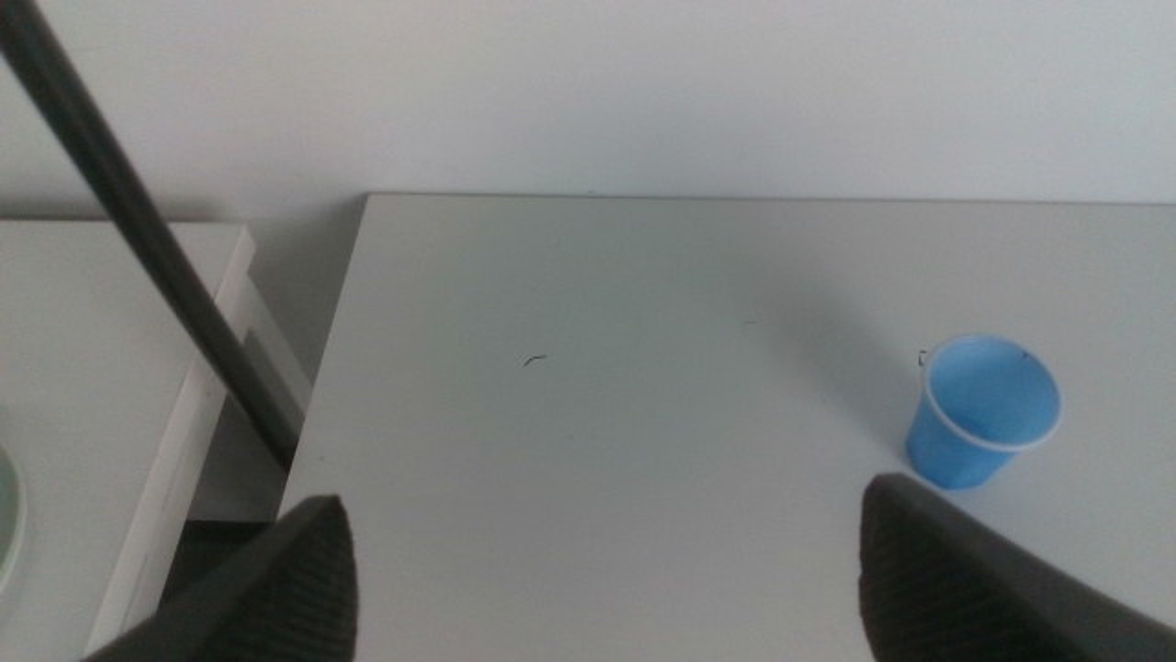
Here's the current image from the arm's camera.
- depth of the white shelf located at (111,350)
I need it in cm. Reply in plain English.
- The range from the camera to the white shelf located at (111,350) is 58 cm.
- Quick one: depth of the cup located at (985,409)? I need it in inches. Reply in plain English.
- The camera sees the cup located at (985,409) at a depth of 19 in.
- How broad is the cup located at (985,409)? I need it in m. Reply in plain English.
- A gripper closing on the cup located at (985,409) needs an opening of about 0.09 m.
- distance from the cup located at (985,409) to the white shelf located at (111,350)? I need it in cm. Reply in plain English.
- The real-world distance between the cup located at (985,409) and the white shelf located at (111,350) is approximately 57 cm.
